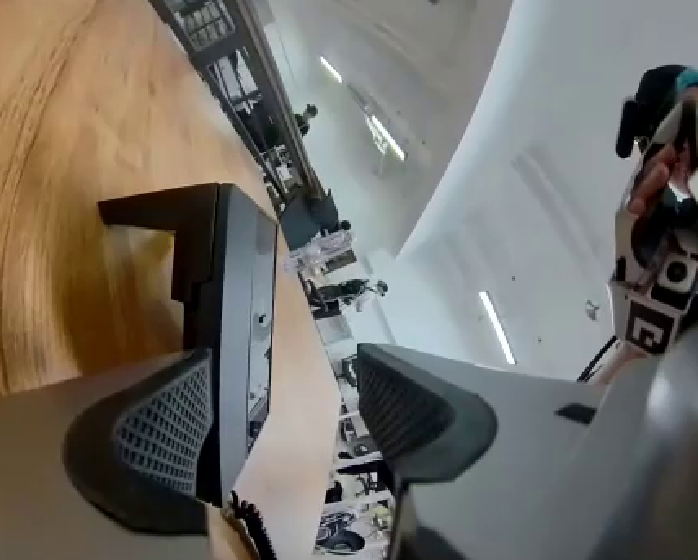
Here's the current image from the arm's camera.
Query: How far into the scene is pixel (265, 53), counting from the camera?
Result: 53.5 cm
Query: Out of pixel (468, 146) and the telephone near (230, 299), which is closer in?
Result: the telephone near (230, 299)
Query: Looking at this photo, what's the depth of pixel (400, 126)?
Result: 361.9 cm
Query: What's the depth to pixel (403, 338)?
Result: 439.9 cm
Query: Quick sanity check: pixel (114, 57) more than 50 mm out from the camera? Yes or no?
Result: yes
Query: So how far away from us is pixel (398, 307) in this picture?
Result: 442.5 cm
